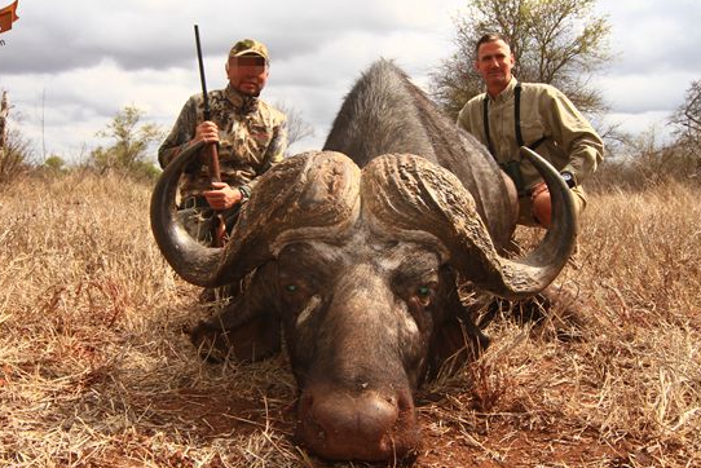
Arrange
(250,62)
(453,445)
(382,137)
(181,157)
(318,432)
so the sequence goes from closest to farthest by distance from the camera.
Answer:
(318,432)
(453,445)
(181,157)
(382,137)
(250,62)

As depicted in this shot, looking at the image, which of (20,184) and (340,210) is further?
(20,184)

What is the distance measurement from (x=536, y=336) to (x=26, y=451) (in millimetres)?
2975

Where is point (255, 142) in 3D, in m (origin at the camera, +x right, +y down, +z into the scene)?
(-0.94, -0.90, 6.11)

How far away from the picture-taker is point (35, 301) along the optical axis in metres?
3.89

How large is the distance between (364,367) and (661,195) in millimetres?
9061

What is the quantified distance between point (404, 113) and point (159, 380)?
233 cm

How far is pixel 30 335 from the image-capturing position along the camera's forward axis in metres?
3.55

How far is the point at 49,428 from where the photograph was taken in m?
2.59

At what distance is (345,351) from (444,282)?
832mm

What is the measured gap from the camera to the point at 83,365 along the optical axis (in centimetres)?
327

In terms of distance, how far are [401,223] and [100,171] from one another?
38.4ft

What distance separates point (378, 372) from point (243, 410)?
927mm

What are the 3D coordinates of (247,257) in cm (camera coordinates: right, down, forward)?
(-52, 12, 316)

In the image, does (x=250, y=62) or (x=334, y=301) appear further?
(x=250, y=62)

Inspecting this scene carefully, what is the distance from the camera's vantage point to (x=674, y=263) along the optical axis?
4.87m

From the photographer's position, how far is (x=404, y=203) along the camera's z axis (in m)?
2.85

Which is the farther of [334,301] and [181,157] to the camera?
[181,157]

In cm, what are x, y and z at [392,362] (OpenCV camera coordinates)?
(16, 50, 244)

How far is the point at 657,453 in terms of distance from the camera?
97.5 inches

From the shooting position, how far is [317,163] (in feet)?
9.98

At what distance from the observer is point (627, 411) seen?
2767 millimetres

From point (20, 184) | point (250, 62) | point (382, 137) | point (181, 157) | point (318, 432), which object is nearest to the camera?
point (318, 432)
